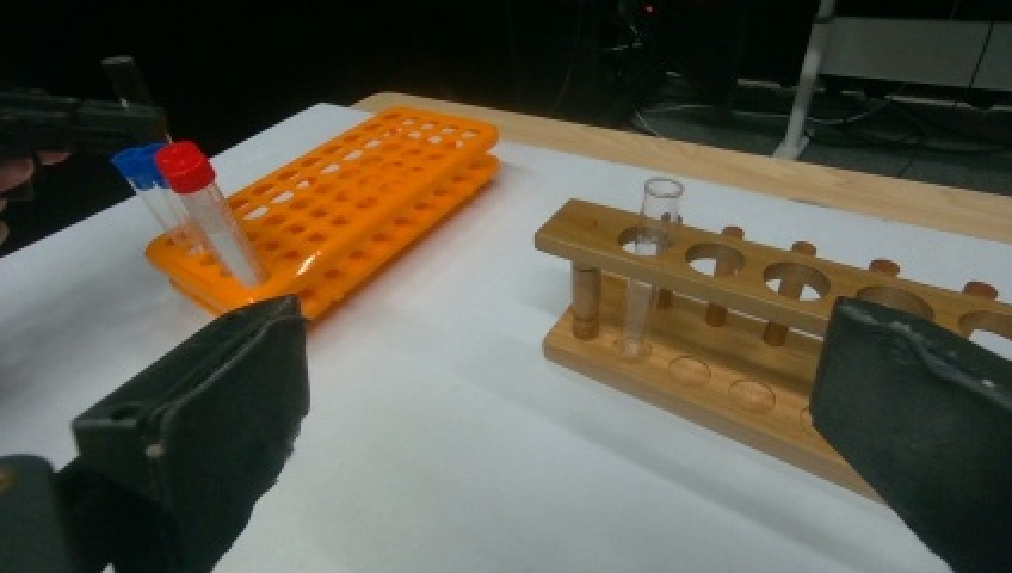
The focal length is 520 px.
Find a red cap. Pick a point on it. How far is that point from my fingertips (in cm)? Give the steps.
Where the fingertips would meet: pixel (545, 325), depth ~ 11.2 cm
Red cap: pixel (180, 161), depth ~ 24.4 cm
Forward = object depth - fingertip depth = 24.4 - 11.2 = 13.2 cm
Right of the fingertips ~ -16.3 cm
Down from the fingertips ~ -6.8 cm
Straight-line distance = sqrt(forward**2 + right**2 + down**2) = sqrt(13.2**2 + (-16.3)**2 + (-6.8)**2) = 22.0 cm
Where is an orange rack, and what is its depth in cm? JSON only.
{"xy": [349, 204], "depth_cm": 34.7}
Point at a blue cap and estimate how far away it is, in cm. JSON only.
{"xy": [134, 161], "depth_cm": 27.7}
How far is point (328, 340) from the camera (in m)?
0.320
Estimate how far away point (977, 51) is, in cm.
122.5
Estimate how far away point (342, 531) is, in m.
0.227
